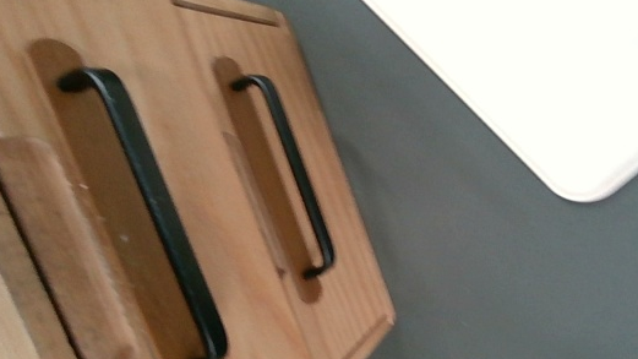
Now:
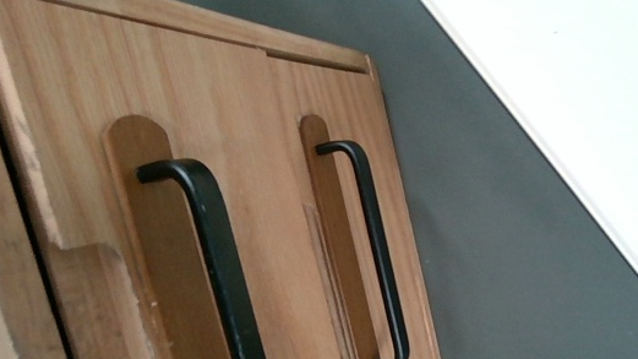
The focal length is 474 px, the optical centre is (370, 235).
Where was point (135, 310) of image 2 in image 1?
[69, 193]
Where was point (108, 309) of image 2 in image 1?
[46, 192]
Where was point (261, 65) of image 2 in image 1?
[168, 11]
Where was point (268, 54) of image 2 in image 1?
[174, 3]
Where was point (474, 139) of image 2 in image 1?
[380, 73]
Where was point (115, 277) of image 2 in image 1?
[49, 169]
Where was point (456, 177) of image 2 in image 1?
[370, 110]
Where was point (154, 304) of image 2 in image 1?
[85, 187]
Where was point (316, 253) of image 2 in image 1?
[240, 172]
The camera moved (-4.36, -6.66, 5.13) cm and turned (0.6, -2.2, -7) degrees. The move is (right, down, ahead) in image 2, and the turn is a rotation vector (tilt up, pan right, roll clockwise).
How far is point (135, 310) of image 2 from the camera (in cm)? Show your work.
In image 1: (69, 193)
Lens distortion: small
With the camera's turn undone = (69, 193) rotated by (-0.6, 2.2, 7) degrees = (101, 165)
Shift in y = 165 - 310 = -145 px
Pixels from centre = 165 - 235 = -70 px
Depth = (focal length × move down - pixels from centre × move ahead) / shift = (474 × (-6.66) - (-70) × 5.13) / (-145) = (-3156.84 - (-359.1)) / (-145) = -2797.74 / (-145) = 19.3 cm
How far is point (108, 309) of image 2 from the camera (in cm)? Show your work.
In image 1: (46, 192)
Lens distortion: small
With the camera's turn undone = (46, 192) rotated by (-0.6, 2.2, 7) degrees = (79, 161)
Shift in y = 161 - 309 = -148 px
Pixels from centre = 161 - 235 = -74 px
Depth = (focal length × move down - pixels from centre × move ahead) / shift = (474 × (-6.66) - (-74) × 5.13) / (-148) = (-3156.84 - (-379.62)) / (-148) = -2777.22 / (-148) = 18.8 cm
